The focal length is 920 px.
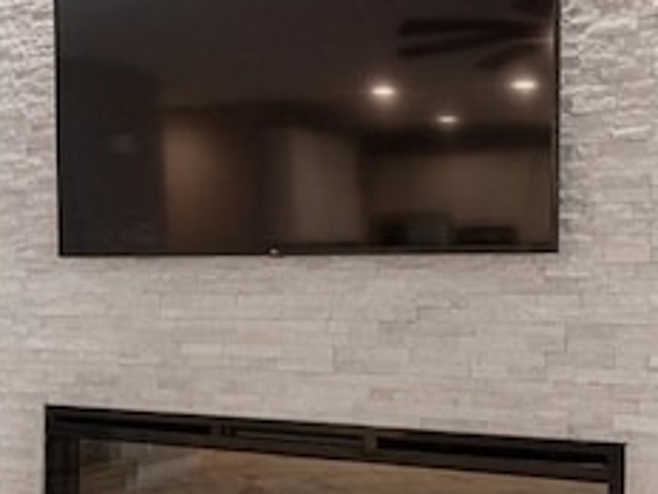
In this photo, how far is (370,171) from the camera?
261 centimetres

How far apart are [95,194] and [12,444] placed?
950 millimetres

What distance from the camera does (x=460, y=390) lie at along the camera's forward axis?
2.50m

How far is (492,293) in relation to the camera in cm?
248

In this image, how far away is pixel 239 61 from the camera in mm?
2823

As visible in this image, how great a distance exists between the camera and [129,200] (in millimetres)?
2985

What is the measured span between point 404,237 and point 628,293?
24.0 inches

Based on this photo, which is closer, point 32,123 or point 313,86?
point 313,86

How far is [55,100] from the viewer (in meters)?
3.17

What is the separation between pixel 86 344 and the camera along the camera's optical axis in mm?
3079

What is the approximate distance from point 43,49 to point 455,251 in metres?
1.66

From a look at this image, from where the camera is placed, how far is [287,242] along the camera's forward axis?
2.72m

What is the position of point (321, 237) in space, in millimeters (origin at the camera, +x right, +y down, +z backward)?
(-21, -24, -2669)

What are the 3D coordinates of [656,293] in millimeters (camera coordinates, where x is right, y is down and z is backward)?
(822, 121, -2306)

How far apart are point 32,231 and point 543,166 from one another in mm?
1789

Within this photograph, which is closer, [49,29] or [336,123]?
[336,123]

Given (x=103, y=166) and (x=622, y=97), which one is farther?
(x=103, y=166)

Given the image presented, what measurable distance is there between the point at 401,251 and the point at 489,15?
2.18 feet

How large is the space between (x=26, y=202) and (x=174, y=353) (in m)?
0.80

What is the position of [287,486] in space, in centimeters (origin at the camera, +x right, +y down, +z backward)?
(-13, 73, -275)

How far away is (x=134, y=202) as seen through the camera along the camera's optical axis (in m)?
2.97
